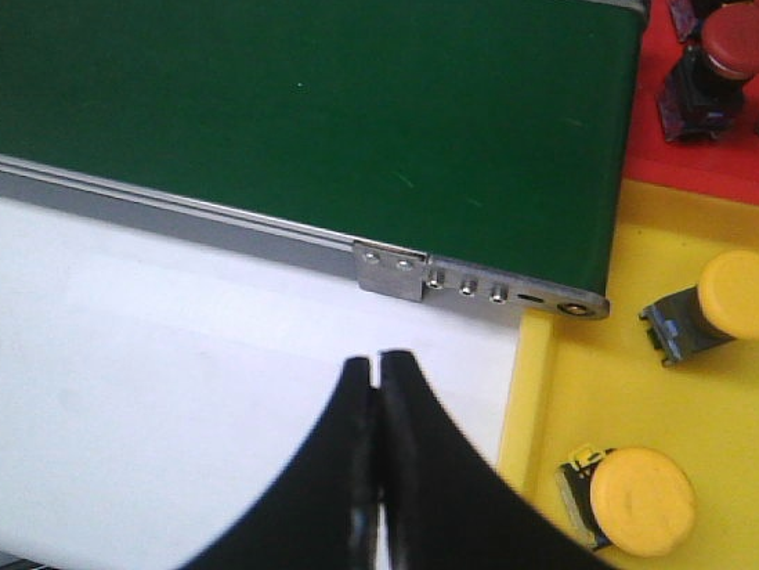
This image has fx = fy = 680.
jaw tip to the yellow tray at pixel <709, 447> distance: 0.28m
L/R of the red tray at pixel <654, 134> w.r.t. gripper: Right
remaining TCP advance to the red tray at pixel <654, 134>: 0.28m
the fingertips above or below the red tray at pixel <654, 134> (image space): Below
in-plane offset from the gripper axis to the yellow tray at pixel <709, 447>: Right by 0.16m / down by 0.15m
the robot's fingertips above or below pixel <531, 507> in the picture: Above
